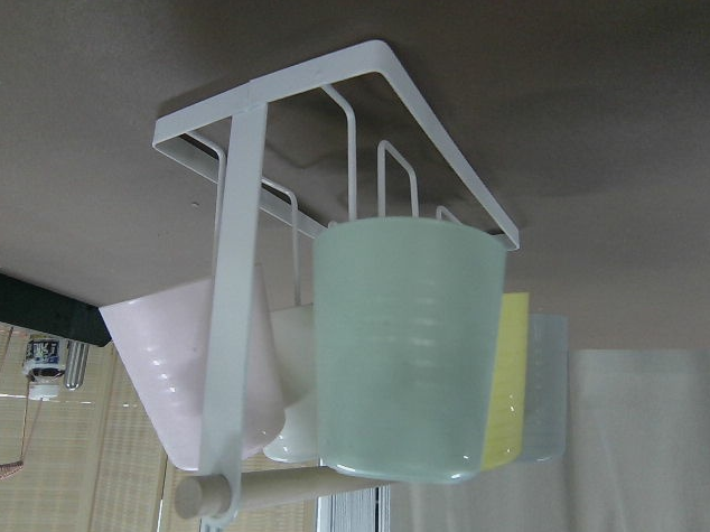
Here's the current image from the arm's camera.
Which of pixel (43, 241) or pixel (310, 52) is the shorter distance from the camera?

pixel (310, 52)

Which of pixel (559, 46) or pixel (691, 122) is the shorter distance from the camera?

pixel (559, 46)

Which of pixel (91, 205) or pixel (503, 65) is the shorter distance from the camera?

pixel (503, 65)

